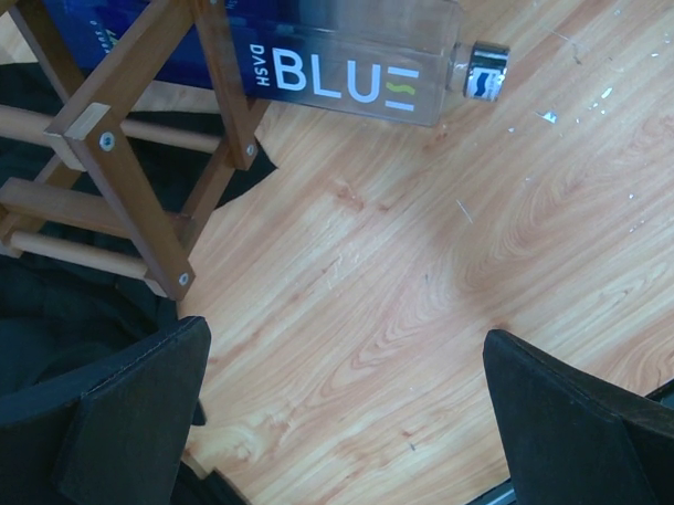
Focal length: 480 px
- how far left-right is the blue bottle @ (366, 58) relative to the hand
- right by 0.3 in
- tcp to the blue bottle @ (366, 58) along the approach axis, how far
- around 7.5 in
